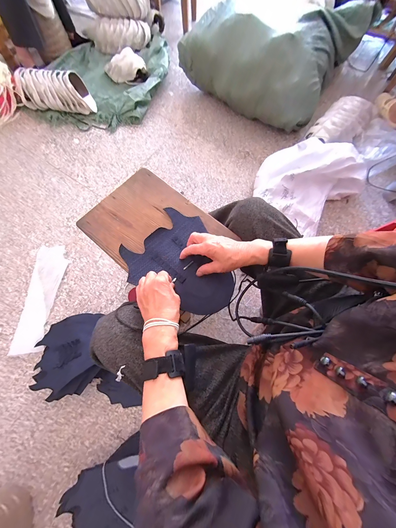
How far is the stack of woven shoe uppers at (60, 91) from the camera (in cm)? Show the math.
Edges: (16, 88), (92, 96)
Actual span ≈ 41.8 cm
Span in the image = √((92 − 16)² + (96 − 88)²) = 76 px
Focal length ≈ 210 px
Distance from the camera = focal length × actual span ÷ span in the image = 210 × 41.8 ÷ 76 = 115.5 cm
